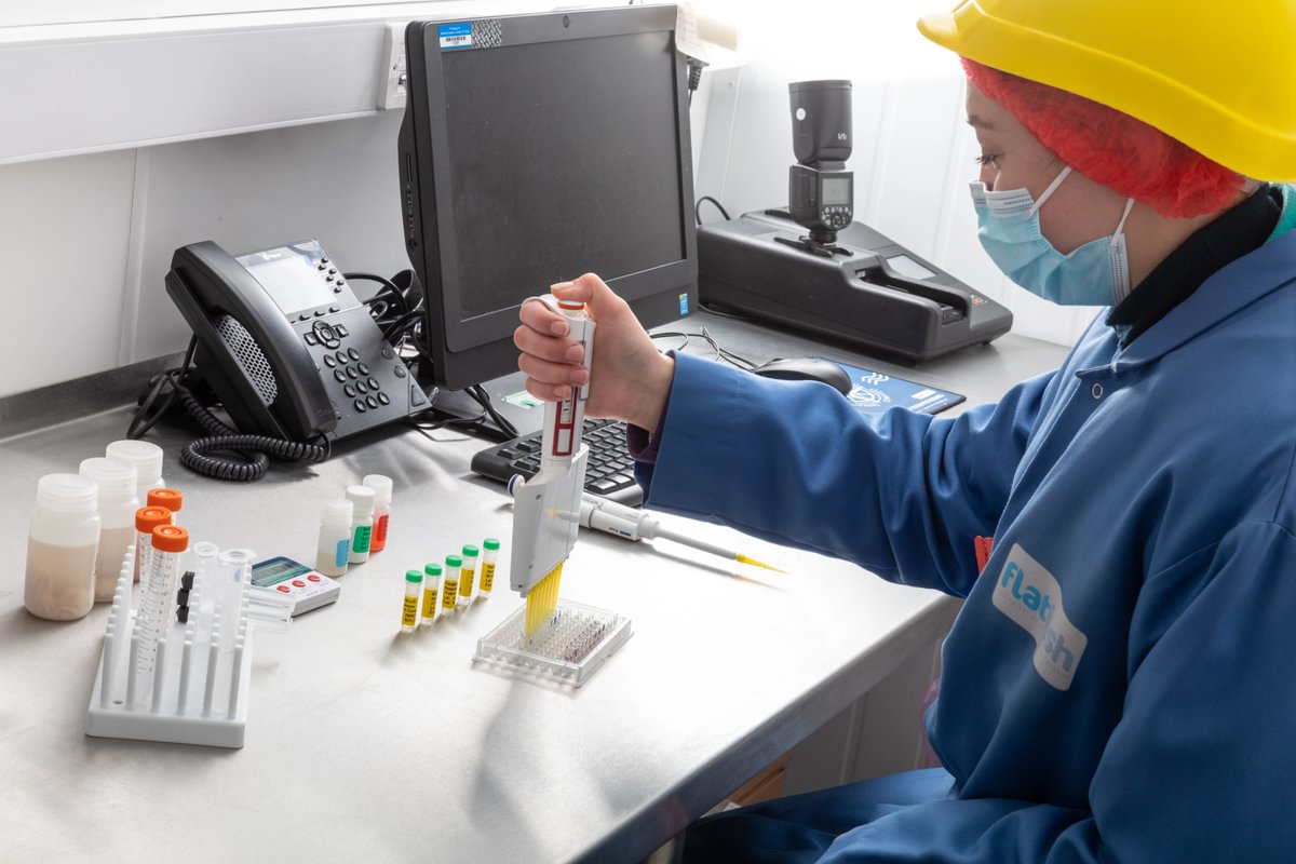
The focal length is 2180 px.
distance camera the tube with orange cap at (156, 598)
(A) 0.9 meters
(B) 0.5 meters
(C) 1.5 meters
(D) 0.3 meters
C

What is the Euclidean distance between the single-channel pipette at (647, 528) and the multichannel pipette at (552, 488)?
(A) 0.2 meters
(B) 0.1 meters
A

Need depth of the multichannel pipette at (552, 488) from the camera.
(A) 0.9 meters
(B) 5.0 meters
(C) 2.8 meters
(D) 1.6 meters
D

